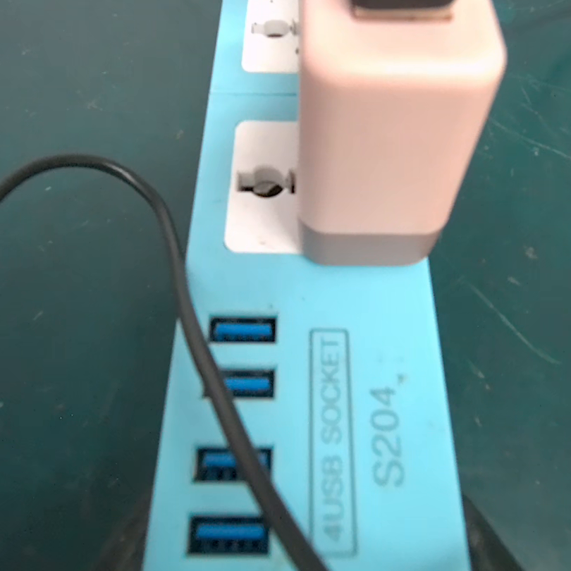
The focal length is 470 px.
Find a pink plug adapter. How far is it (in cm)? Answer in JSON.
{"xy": [401, 73], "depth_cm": 5.8}
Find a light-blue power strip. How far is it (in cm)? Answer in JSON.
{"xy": [326, 340], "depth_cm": 8.1}
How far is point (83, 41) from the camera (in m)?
0.16
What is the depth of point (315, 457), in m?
0.07
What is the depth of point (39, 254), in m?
0.12
